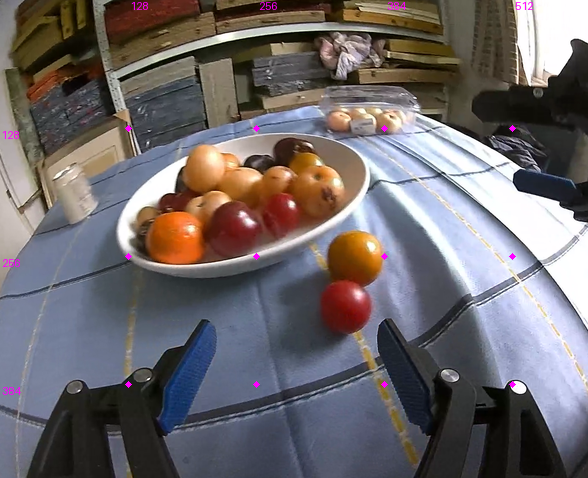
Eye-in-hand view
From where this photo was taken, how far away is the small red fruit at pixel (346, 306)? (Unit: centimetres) about 13.5cm
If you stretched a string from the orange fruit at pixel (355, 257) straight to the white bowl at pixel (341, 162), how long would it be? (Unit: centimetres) about 15.2cm
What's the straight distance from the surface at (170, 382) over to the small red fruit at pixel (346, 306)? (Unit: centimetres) about 9.6cm
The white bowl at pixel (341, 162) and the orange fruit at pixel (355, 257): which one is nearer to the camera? the orange fruit
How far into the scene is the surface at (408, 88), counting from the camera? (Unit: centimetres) about 117.1cm
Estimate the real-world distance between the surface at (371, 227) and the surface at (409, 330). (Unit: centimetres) about 10.2cm
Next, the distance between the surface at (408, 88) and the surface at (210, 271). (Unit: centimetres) about 149.5cm
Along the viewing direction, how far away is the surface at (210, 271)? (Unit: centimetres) about 15.4cm
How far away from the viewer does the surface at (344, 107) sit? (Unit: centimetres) about 43.5cm
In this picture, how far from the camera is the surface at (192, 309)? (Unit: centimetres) about 17.2cm
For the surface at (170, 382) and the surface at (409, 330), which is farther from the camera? the surface at (409, 330)
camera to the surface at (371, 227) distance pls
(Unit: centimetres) about 21.9cm
